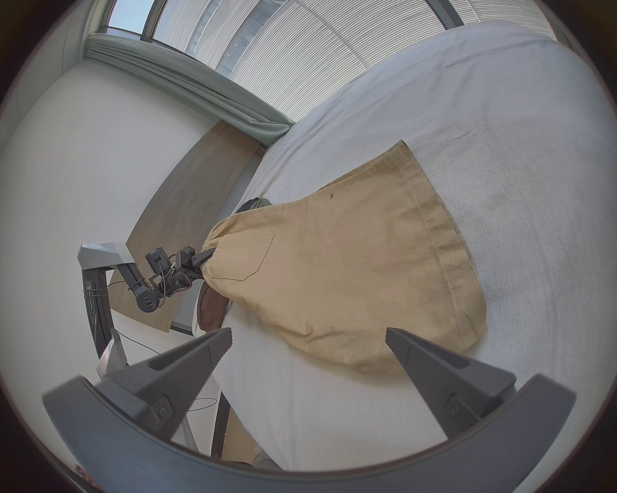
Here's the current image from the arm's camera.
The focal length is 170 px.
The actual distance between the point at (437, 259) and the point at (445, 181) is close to nine centimetres.
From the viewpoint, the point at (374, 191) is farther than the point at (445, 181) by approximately seven centimetres.
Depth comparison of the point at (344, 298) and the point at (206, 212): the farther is the point at (206, 212).
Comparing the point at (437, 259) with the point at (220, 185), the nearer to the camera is the point at (437, 259).
